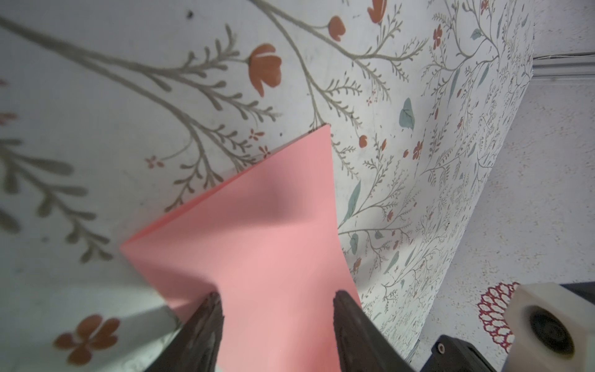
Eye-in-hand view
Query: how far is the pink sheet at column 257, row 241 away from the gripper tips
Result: Roughly 2.8 centimeters
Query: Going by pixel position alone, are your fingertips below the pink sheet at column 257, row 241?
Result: Yes
